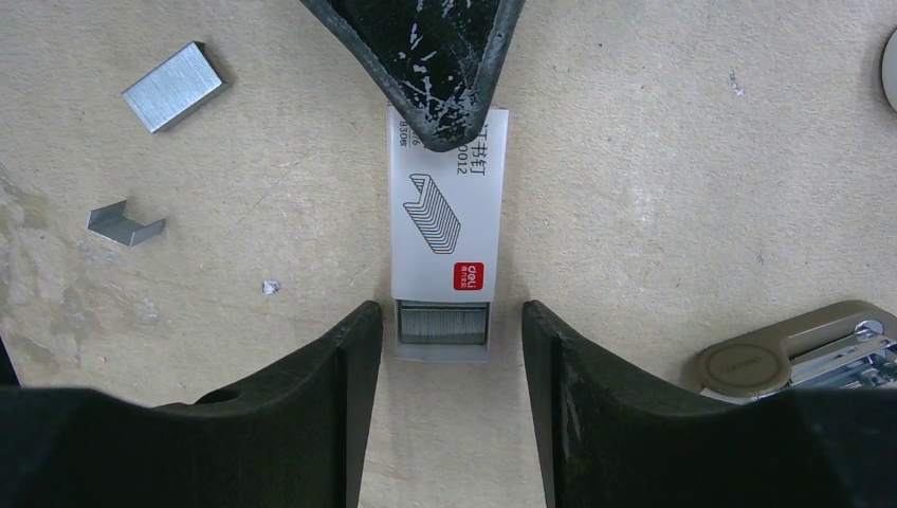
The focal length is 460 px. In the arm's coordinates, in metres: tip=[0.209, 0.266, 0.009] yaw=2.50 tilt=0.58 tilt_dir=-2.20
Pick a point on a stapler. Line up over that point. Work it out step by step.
Stapler: pixel (829, 348)
Spot straight below the gripper: (452, 308)
Gap right in the picture ≈ 0.119 m
Gap up in the picture ≈ -0.009 m
Picture right, in the arm's axes = (cos(yaw), sin(yaw)) = (cos(2.50), sin(2.50)) = (-0.801, 0.598)
Picture up, in the arm's axes = (-sin(yaw), cos(yaw)) = (-0.598, -0.801)
Move = gap right × picture right + gap up × picture up = 0.119 × (-0.801, 0.598) + (-0.009) × (-0.598, -0.801) = (-0.090, 0.078) m
Target = tip + move = (0.209, 0.266) + (-0.090, 0.078) = (0.119, 0.344) m
Length of the move = √((-0.090)² + 0.078²) = 0.119 m
Lined up before moving (within 0.02 m)? 0.119 ≥ 0.02, so no
